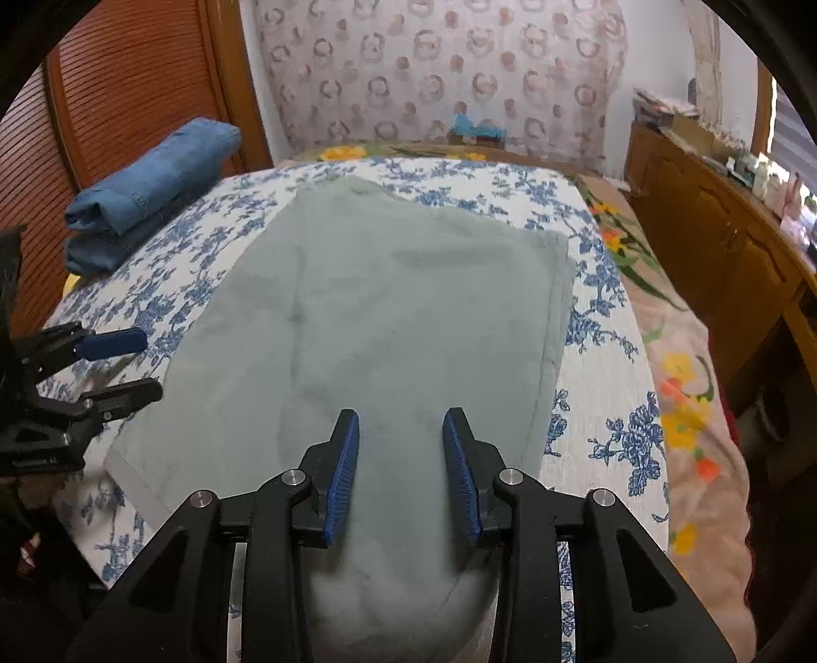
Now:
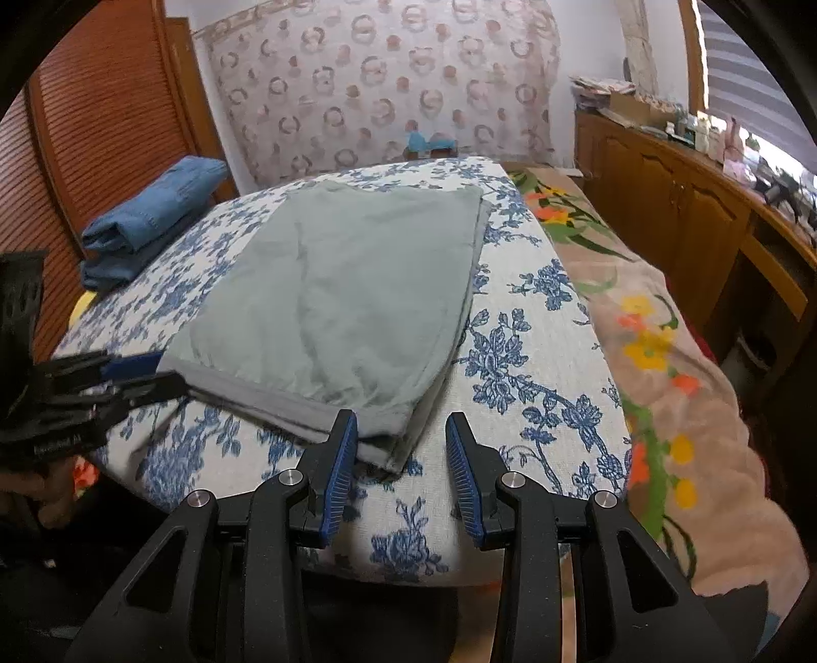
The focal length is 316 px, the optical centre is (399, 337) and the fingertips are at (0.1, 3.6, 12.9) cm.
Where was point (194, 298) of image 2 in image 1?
[163, 333]
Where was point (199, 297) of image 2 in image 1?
[168, 334]
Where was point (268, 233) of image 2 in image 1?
[262, 254]
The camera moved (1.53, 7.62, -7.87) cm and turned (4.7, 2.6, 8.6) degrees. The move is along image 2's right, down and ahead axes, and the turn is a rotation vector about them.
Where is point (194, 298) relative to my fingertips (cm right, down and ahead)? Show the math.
In image 1: (163, 333)
Lens distortion: too large to triangulate
Depth ~ 25.4 cm
Right of the camera ~ -19.6 cm
Down from the camera ~ -3.8 cm
From the fingertips = (right, down, depth) - fingertips = (-19.6, -3.8, 25.4) - (0.1, 3.6, 12.9) = (-19.7, -7.4, 12.5) cm
Between the fingers? no
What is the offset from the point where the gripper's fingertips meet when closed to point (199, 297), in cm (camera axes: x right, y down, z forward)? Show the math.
In image 1: (168, 334)
Lens distortion: too large to triangulate
Depth ~ 25.3 cm
Right of the camera ~ -18.9 cm
Down from the camera ~ -3.8 cm
From the fingertips = (right, down, depth) - fingertips = (-18.9, -3.8, 25.3) - (0.1, 3.6, 12.9) = (-19.0, -7.4, 12.4) cm
Between the fingers? no
